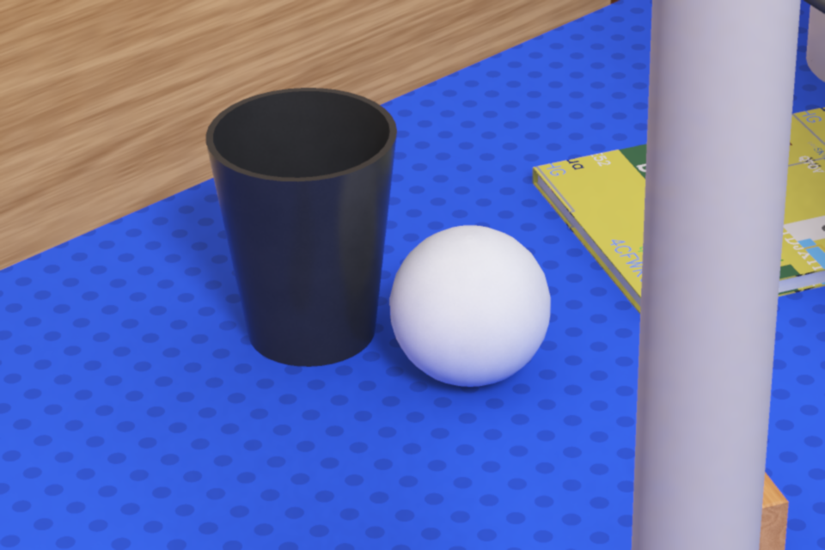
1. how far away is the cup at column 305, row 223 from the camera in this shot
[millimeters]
From the look of it, the cup at column 305, row 223 is 952 millimeters from the camera.
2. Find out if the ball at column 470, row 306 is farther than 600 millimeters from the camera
yes
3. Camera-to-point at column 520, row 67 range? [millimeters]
The point at column 520, row 67 has a depth from the camera of 1227 millimeters.
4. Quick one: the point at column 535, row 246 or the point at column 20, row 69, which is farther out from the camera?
Comparing how far the point at column 20, row 69 and the point at column 535, row 246 are from the camera, the farther is the point at column 20, row 69.
